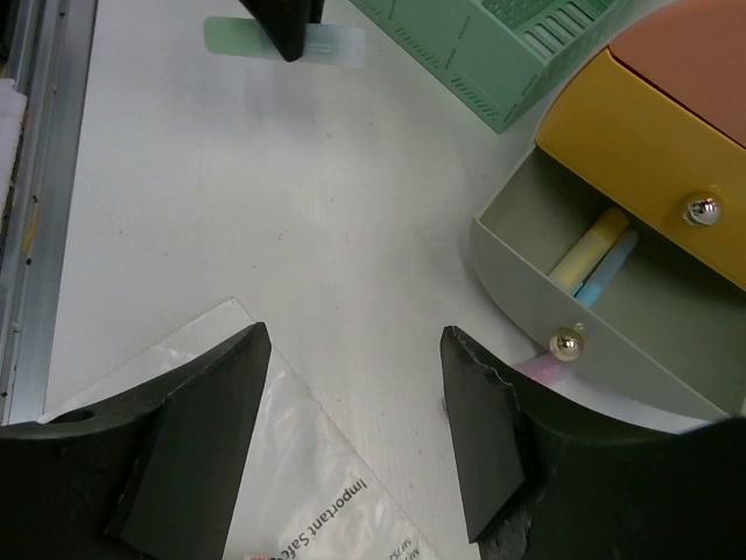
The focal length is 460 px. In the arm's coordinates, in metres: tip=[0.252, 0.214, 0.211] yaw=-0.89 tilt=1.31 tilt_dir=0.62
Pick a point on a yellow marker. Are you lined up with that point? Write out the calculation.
Yellow marker: pixel (590, 249)
Where the gripper would land if it went straight down: (300, 417)
Error right in the image ≈ 0.227 m
Error up in the image ≈ 0.140 m
Image right, in the arm's axes = (cos(yaw), sin(yaw)) = (cos(-0.89), sin(-0.89)) = (0.629, -0.777)
Image up, in the arm's axes = (-sin(yaw), cos(yaw)) = (0.777, 0.629)
Move = error right * image right + error up * image up = 0.227 * (0.629, -0.777) + 0.140 * (0.777, 0.629) = (0.252, -0.088) m
Goal = tip + move = (0.252, 0.214) + (0.252, -0.088) = (0.504, 0.126) m
Distance to move = sqrt(0.252^2 + (-0.088)^2) = 0.267 m
Lined up (within 0.02 m)? 0.267 >= 0.02, so no
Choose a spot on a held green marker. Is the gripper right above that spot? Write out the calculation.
Held green marker: pixel (338, 44)
Where the gripper would land if it went straight down: (300, 417)
Error right in the image ≈ -0.004 m
Error up in the image ≈ 0.216 m
Image right, in the arm's axes = (cos(yaw), sin(yaw)) = (cos(-0.89), sin(-0.89)) = (0.629, -0.777)
Image up, in the arm's axes = (-sin(yaw), cos(yaw)) = (0.777, 0.629)
Move = error right * image right + error up * image up = -0.004 * (0.629, -0.777) + 0.216 * (0.777, 0.629) = (0.165, 0.139) m
Goal = tip + move = (0.252, 0.214) + (0.165, 0.139) = (0.417, 0.353) m
Distance to move = sqrt(0.165^2 + 0.139^2) = 0.216 m
Lined up (within 0.02 m)? 0.216 >= 0.02, so no
